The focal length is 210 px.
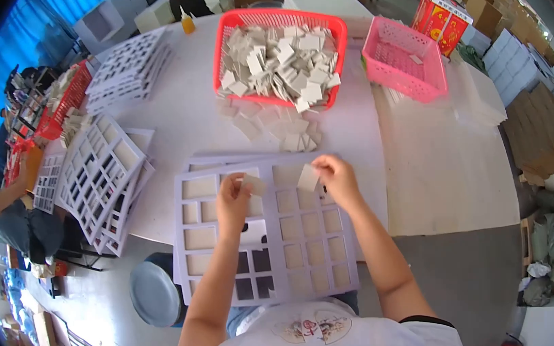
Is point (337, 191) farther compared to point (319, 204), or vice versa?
point (319, 204)

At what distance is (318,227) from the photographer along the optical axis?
46.1 cm

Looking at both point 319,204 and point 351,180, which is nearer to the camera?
point 351,180

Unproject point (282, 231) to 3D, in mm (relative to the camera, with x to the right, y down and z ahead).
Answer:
(12, 134, 466)

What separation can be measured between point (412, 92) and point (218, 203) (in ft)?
2.107

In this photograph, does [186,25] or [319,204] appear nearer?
[319,204]

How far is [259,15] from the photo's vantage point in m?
0.505

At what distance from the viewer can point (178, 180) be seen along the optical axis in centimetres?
53.0

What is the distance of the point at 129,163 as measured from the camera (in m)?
0.512

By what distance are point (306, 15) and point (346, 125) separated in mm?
353

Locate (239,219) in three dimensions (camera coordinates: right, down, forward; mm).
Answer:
(-73, 89, 395)

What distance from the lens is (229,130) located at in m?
0.625

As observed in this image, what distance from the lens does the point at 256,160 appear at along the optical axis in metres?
0.547

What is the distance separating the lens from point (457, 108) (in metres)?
0.641

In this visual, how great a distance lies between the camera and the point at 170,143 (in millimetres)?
661

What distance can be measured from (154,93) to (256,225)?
707mm

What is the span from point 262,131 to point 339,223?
0.332 meters

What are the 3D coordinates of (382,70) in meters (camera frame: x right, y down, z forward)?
(0.309, -0.308, 0.514)

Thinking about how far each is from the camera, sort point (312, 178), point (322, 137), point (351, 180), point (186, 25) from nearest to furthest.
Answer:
point (351, 180) < point (312, 178) < point (322, 137) < point (186, 25)

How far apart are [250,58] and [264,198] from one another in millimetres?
397

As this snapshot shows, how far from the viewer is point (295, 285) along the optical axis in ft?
1.372

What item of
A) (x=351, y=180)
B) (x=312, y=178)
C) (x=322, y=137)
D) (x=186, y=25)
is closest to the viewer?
(x=351, y=180)

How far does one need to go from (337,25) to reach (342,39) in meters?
0.047
